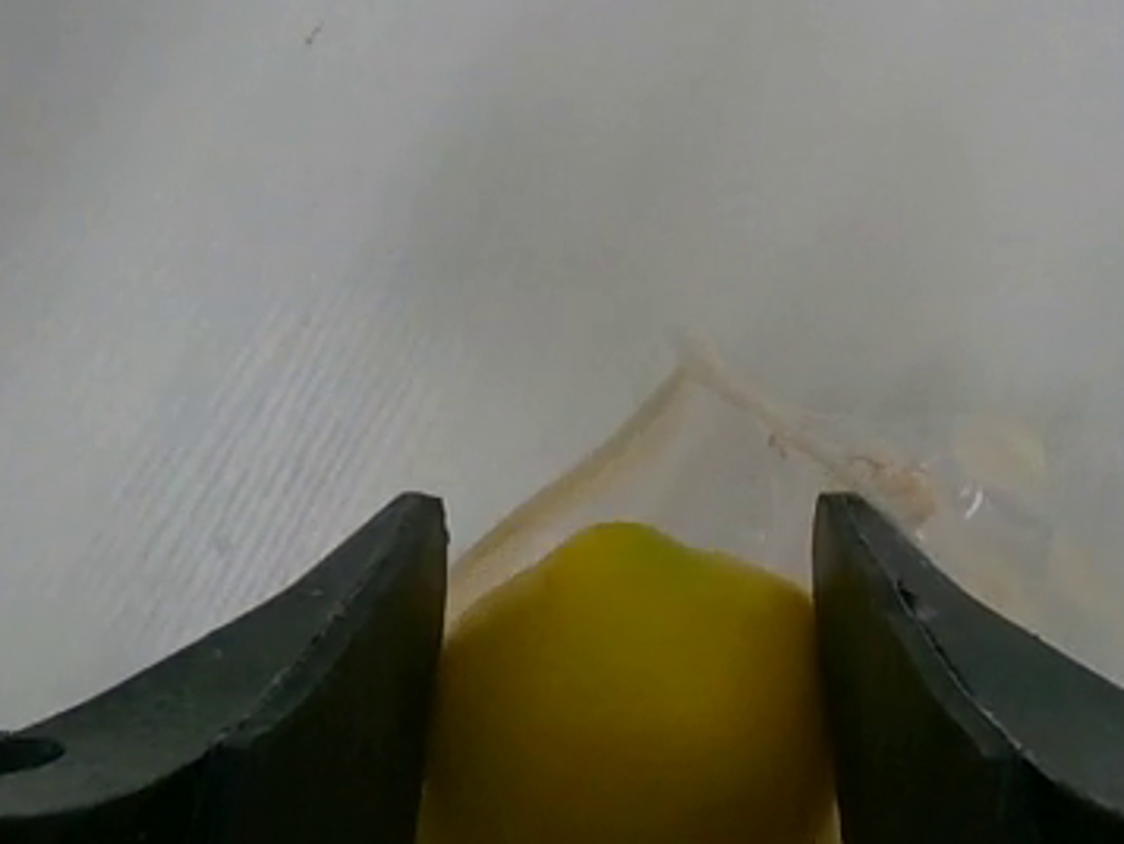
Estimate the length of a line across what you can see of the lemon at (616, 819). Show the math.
True span: about 4.1 cm
Edge pixels: (427, 798), (830, 843)
Span in the image = sqrt((830 - 427)^2 + (843 - 798)^2) = 406 px
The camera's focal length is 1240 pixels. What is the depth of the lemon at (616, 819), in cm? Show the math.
Depth = focal length * true span / span in the image = 1240 * 4.1 / 406 = 12.5 cm
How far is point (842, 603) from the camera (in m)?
0.126
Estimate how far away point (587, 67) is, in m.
0.270
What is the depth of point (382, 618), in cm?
10.6
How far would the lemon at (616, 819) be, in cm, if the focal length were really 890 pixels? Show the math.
Depth = focal length * true span / span in the image = 890 * 4.1 / 406 = 9.0 cm
